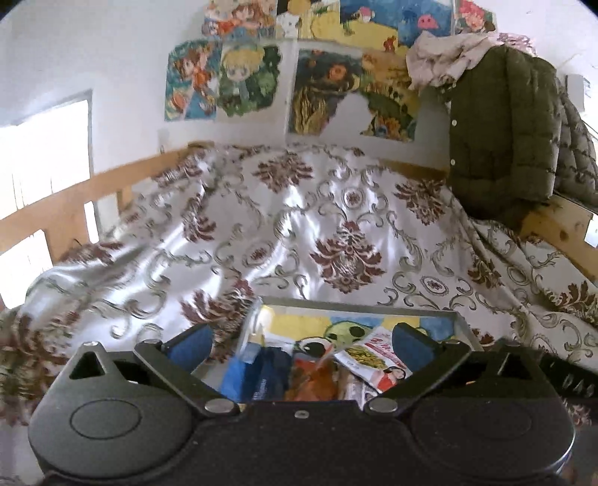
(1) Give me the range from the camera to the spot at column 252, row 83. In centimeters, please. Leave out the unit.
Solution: 96.6
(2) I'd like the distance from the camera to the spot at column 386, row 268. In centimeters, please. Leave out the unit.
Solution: 60.5
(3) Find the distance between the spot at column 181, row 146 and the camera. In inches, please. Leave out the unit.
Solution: 42.5
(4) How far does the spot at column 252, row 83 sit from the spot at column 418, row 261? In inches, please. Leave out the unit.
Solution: 36.6
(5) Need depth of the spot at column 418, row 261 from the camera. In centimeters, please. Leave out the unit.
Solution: 61.7
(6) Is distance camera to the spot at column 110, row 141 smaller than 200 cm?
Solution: yes
